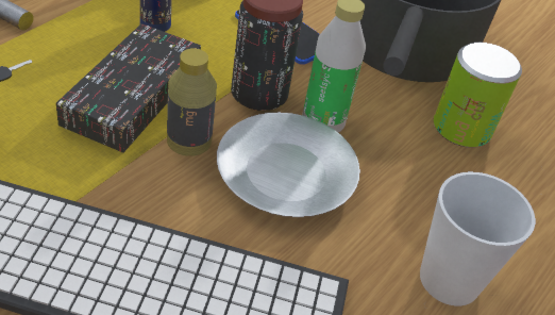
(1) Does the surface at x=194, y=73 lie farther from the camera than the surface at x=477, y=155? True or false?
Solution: false
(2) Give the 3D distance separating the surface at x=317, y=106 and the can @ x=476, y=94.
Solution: about 7.2 in
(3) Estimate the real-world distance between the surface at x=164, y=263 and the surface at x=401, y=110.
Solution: about 15.4 in
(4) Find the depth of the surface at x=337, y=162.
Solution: about 31.5 in
